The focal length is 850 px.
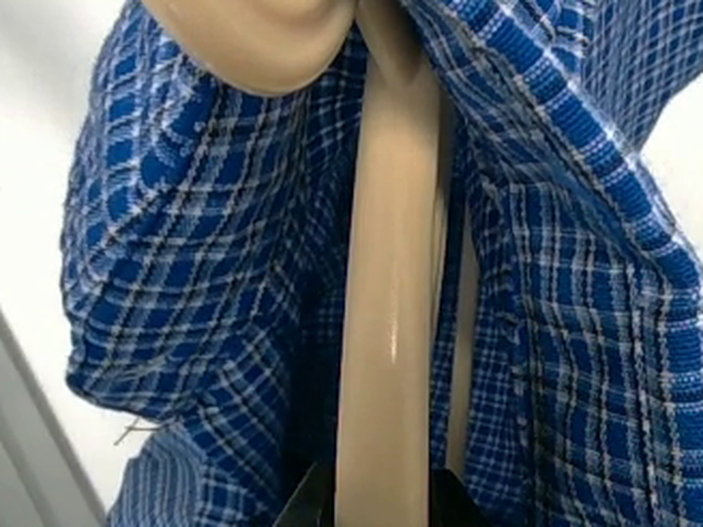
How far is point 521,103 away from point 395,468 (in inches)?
2.07

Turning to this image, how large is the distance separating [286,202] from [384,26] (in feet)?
0.11

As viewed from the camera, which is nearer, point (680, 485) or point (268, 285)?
point (680, 485)

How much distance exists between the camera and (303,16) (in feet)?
0.35

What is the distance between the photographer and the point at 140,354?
0.14 m

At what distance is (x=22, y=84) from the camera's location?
0.58 m

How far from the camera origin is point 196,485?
16.2 centimetres

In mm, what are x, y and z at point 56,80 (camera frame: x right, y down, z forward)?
(-194, -119, 573)

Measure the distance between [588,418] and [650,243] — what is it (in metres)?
0.03

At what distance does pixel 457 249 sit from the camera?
162mm

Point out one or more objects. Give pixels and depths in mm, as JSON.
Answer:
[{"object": "tan bar", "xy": [386, 369], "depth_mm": 116}, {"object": "shirt", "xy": [592, 262], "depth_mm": 132}]

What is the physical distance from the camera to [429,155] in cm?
13.1

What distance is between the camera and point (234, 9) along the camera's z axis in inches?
3.76

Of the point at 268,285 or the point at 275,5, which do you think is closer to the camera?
the point at 275,5

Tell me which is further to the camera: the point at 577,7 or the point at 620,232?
the point at 577,7

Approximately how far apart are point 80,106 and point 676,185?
0.38 metres

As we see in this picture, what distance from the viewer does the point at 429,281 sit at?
0.410ft

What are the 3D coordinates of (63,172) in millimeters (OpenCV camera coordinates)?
(-184, -56, 550)
